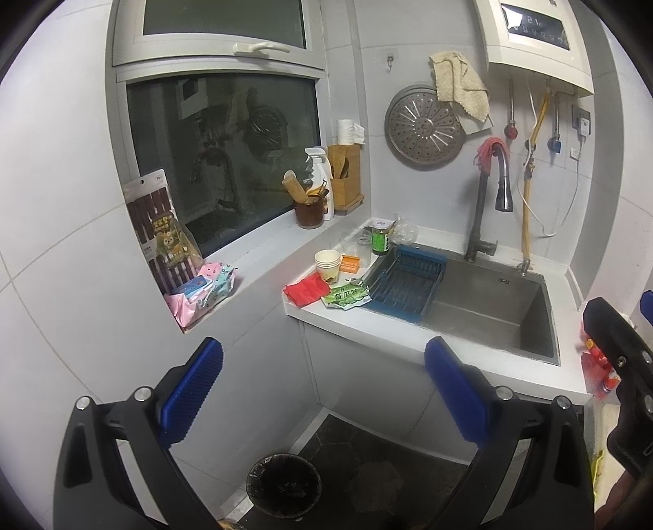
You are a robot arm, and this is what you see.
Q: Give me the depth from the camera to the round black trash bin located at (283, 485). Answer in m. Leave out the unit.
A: 0.738
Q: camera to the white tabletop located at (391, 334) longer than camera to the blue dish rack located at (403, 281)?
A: no
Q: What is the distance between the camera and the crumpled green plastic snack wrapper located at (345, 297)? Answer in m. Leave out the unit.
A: 0.680
